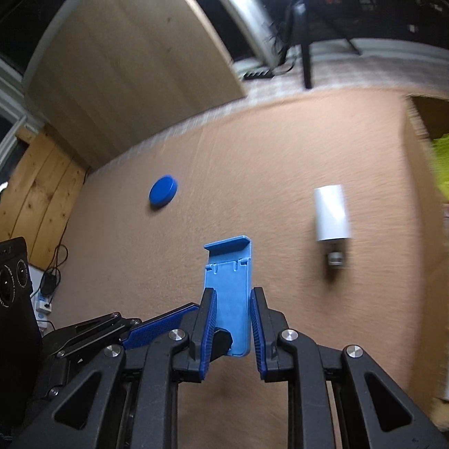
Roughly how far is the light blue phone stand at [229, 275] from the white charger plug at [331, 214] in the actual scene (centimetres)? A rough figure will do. 9 centimeters
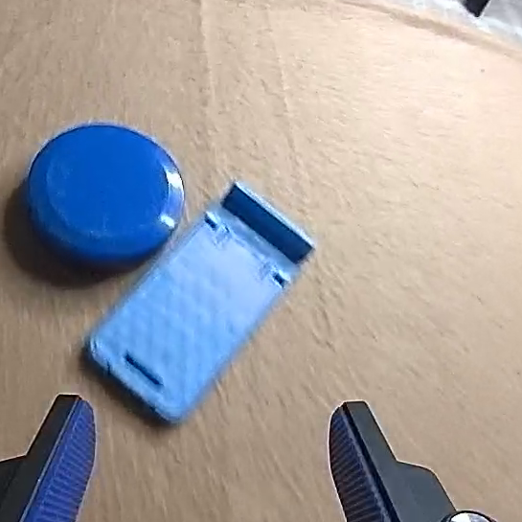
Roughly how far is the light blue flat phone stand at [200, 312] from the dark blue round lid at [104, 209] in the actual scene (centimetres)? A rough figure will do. 4 centimeters
